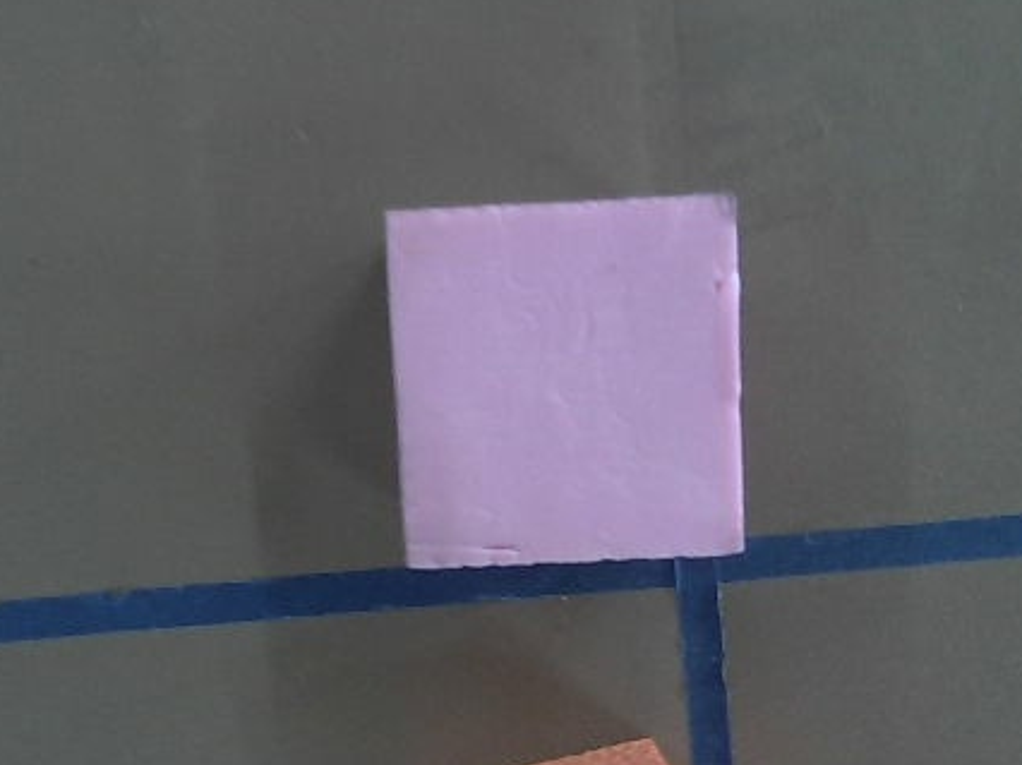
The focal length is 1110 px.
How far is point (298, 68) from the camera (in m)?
0.252
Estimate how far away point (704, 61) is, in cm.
25.2
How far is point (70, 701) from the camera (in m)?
0.263
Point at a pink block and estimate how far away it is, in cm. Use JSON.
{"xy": [564, 380], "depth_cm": 19.7}
